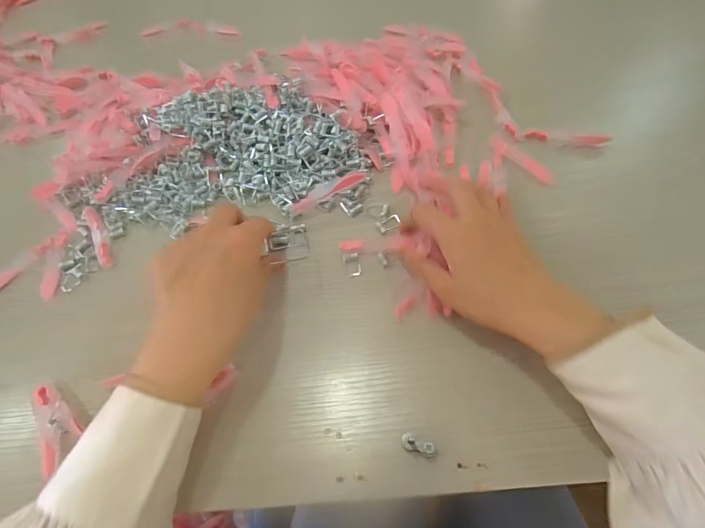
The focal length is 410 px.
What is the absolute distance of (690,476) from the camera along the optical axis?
0.222m

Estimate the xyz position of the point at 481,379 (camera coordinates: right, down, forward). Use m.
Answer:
(0.098, 0.088, 0.316)

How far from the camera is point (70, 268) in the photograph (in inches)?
15.33

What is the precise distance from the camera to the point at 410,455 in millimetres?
289

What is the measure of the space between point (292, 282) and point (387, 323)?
0.306 ft

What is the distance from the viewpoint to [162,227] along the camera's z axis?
40.8cm

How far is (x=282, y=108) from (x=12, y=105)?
14.10 inches

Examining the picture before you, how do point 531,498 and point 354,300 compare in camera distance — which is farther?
point 531,498

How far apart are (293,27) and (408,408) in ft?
4.784

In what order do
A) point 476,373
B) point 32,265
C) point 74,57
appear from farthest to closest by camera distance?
point 74,57, point 32,265, point 476,373

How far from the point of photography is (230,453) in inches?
11.72

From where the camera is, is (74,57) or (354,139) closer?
(354,139)

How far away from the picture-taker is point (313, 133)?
0.429 meters

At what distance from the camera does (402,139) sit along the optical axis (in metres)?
0.417

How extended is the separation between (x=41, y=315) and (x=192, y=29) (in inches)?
17.43

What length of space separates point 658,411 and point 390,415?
0.164 metres

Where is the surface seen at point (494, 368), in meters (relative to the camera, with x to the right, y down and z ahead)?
(0.110, 0.081, 0.320)

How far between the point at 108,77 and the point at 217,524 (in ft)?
2.164

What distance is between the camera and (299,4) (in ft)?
4.582

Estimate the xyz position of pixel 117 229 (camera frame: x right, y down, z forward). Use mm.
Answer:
(-233, -34, 410)

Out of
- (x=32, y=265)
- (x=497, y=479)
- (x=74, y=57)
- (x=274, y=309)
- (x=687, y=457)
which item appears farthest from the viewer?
(x=74, y=57)

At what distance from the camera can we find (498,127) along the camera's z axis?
0.444 meters

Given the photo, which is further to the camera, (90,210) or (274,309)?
(90,210)
